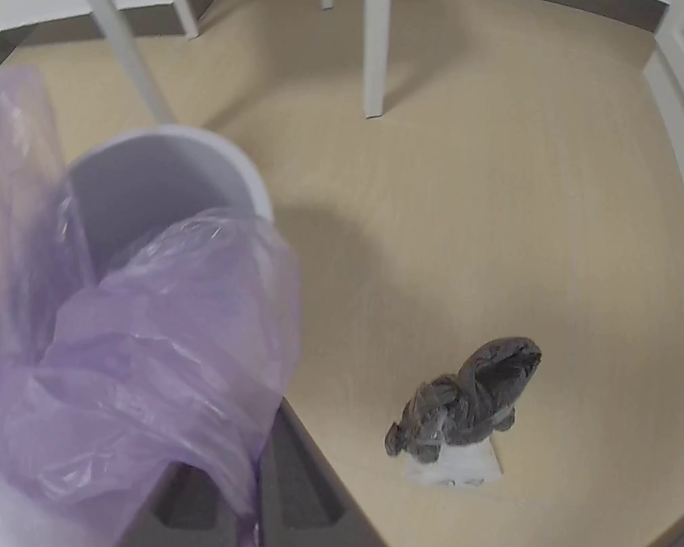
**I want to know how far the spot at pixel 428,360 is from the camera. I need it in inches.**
16.8

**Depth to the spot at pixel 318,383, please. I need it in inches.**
16.4

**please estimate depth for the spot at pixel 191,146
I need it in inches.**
10.0

